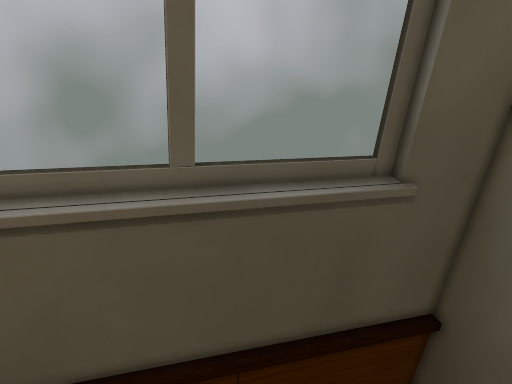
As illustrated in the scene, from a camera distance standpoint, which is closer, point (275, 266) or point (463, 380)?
point (275, 266)

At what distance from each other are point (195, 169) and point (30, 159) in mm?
295

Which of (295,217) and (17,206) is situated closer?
(17,206)

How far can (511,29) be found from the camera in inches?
30.12

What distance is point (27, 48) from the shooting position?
590 millimetres

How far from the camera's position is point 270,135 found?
781mm

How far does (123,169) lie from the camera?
27.69 inches

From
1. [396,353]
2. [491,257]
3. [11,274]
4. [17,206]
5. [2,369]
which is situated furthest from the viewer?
[396,353]

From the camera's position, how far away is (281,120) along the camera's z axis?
773mm

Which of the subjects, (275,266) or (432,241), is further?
(432,241)

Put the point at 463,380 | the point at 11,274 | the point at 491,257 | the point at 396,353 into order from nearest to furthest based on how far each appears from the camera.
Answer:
the point at 11,274 → the point at 491,257 → the point at 463,380 → the point at 396,353

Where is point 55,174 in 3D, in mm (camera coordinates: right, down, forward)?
(-363, -32, 670)

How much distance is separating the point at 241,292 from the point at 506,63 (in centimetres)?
77.7

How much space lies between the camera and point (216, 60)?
68.1 centimetres

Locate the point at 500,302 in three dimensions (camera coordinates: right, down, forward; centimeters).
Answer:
(60.6, 27.4, 91.6)

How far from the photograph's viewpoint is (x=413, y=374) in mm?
1234

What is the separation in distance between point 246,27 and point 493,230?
0.77 metres

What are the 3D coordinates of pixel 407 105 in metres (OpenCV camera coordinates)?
(0.337, -0.192, 0.823)

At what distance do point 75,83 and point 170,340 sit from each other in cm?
60.1

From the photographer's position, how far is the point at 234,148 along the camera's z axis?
0.77 metres

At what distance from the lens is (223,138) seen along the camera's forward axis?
754 millimetres

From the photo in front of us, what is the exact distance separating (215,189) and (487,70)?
0.64 m

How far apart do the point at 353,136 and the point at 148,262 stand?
52.7 centimetres
